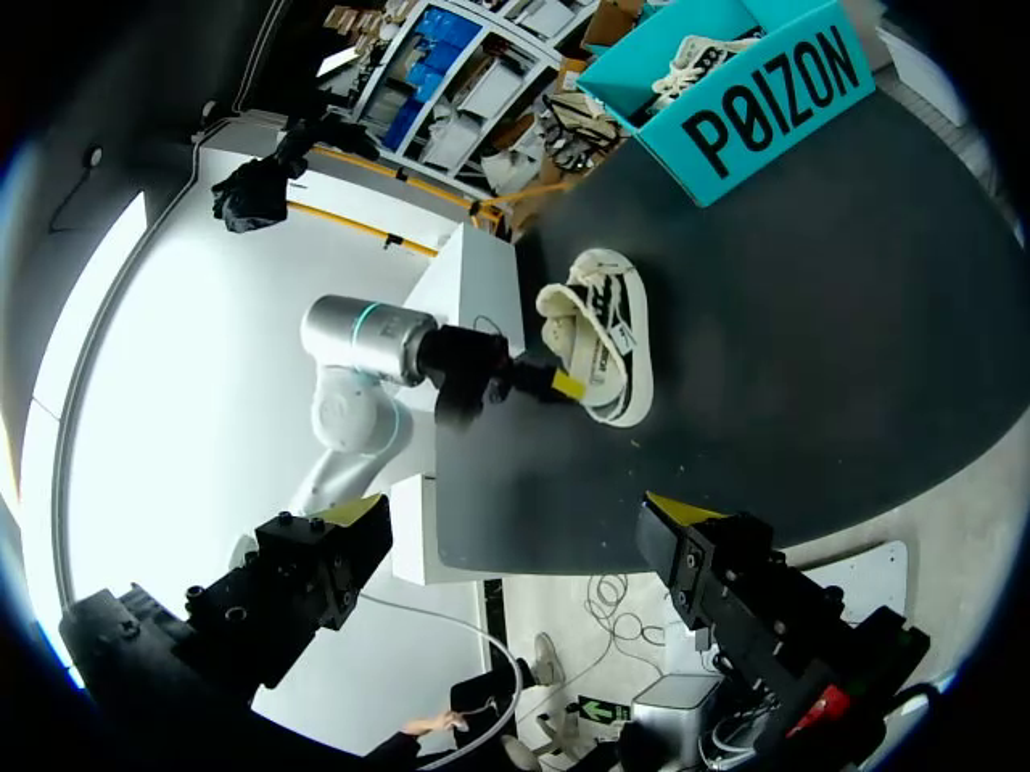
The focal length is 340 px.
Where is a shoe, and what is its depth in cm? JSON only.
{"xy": [596, 328], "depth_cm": 36.6}
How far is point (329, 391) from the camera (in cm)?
38.6
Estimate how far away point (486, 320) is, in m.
0.596
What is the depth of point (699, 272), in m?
0.361
